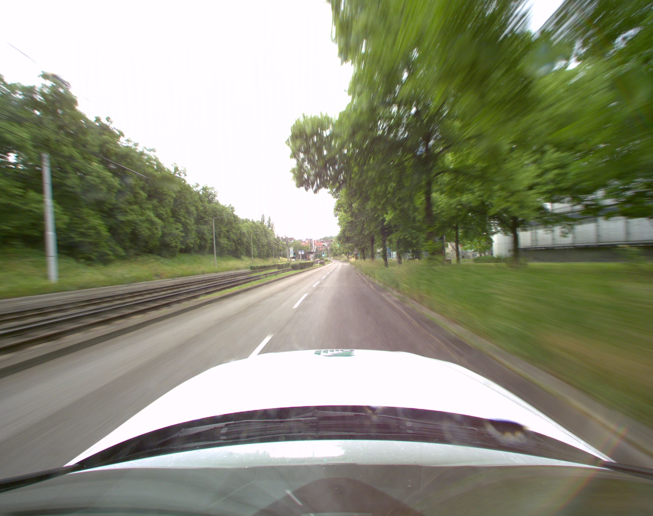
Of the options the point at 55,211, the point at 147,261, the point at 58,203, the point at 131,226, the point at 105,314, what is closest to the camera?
the point at 105,314

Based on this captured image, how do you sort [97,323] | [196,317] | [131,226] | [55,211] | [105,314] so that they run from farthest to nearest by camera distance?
[131,226], [55,211], [105,314], [97,323], [196,317]

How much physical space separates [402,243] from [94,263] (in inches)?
1215

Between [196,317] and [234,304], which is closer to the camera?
[196,317]

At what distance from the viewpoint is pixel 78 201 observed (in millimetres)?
24144

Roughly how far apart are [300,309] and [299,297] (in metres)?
2.46

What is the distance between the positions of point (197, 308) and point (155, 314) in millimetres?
1169

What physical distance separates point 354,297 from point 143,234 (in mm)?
32451

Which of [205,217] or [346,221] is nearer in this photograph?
[346,221]

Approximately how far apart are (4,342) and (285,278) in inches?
612

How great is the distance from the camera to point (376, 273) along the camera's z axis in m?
14.8

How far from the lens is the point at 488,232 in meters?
24.9

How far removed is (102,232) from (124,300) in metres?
19.2

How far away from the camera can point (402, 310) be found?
22.4ft

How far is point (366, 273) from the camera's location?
67.4ft

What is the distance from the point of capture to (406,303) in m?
7.51

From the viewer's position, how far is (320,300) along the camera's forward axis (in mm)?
9195

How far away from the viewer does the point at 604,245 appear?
24986 mm

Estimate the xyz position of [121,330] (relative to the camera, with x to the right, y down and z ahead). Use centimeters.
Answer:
(-451, 158, 525)

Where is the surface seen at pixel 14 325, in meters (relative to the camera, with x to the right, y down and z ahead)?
(-9.04, 1.94, 6.98)

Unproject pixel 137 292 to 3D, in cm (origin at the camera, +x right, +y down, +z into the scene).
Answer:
(-1179, 219, 1492)

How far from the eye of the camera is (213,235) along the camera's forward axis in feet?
163

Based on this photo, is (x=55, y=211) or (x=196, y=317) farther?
(x=55, y=211)
